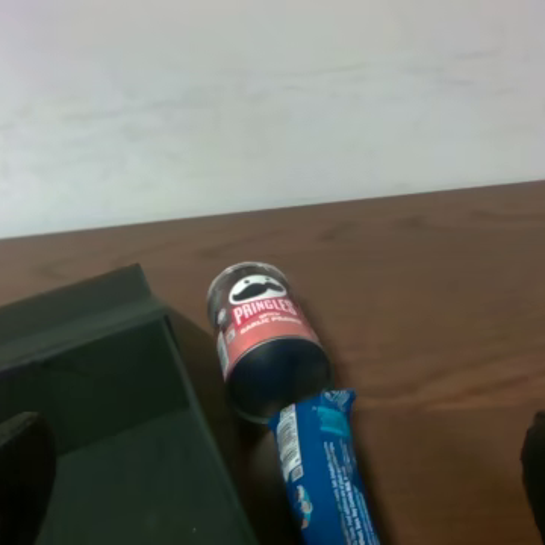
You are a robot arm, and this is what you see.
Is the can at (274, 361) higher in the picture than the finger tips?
Yes
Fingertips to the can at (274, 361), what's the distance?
Approx. 0.197 meters
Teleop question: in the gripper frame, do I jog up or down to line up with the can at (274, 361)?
Down
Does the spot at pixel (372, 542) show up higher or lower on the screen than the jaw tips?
Lower
